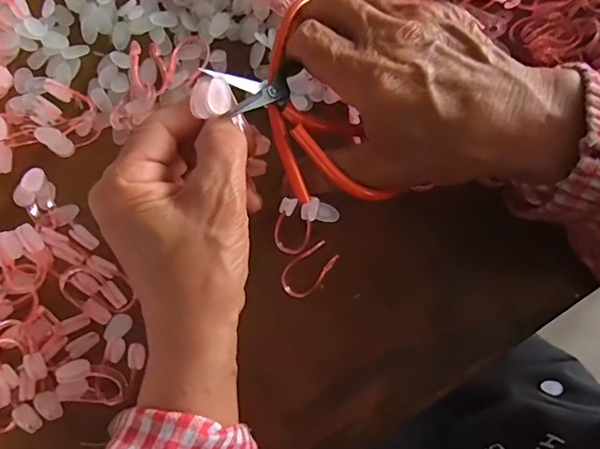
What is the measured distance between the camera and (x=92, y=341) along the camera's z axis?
0.275m

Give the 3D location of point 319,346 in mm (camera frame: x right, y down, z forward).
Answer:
(11, 71, 284)

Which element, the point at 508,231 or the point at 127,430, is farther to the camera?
the point at 508,231

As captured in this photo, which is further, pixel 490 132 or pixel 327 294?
pixel 327 294

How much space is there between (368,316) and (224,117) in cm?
14.3

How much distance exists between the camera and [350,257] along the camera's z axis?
29.0cm

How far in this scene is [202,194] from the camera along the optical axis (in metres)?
0.208

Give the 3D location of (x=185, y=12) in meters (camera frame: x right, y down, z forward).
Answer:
(-0.076, -0.140, 0.322)

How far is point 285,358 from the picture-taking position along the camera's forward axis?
28.1 cm

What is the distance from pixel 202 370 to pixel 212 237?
0.057 m

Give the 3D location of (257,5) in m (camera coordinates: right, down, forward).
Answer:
(-0.027, -0.141, 0.314)

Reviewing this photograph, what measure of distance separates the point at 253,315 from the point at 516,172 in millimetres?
159

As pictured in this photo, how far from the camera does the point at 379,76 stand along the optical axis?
22.0 cm

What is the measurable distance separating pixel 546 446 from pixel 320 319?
141mm

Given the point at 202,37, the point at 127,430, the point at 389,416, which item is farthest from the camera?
the point at 202,37

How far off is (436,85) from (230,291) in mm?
129

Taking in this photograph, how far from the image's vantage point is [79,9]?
322mm

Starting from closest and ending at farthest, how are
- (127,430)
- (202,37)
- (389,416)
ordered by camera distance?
1. (127,430)
2. (389,416)
3. (202,37)

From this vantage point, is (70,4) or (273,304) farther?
(70,4)

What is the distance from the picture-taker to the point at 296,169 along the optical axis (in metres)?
0.242

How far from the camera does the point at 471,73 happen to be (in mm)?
222

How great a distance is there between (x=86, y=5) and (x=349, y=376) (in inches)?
11.38

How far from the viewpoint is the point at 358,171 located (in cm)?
24.5
